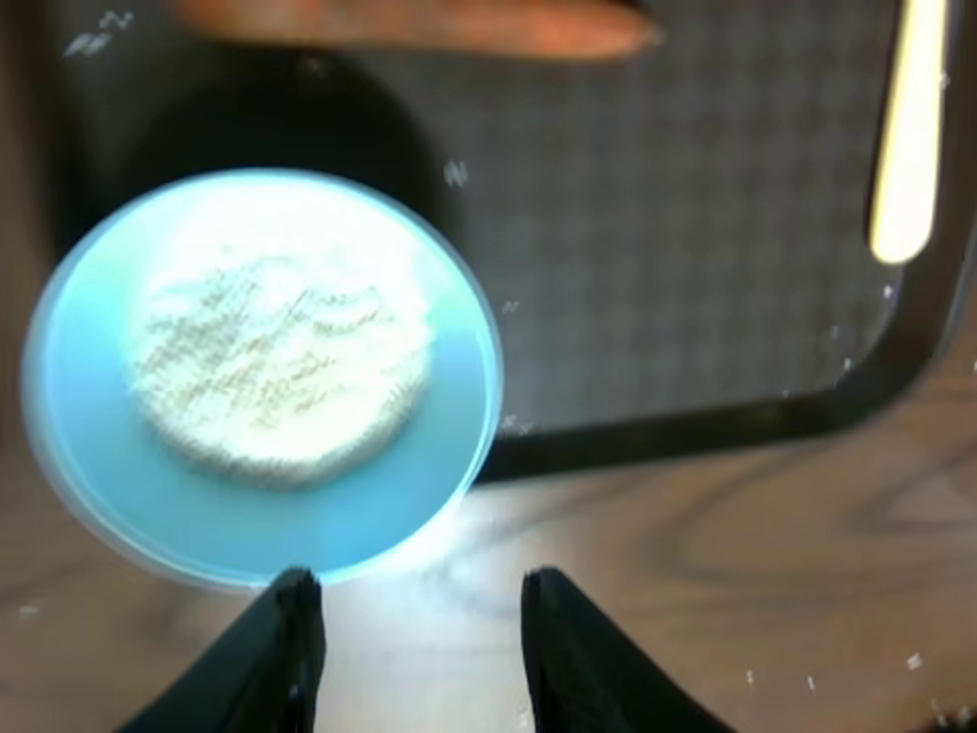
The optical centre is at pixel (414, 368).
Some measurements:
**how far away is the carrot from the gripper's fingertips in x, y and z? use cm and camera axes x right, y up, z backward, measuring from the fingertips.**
(3.6, 12.7, -8.7)

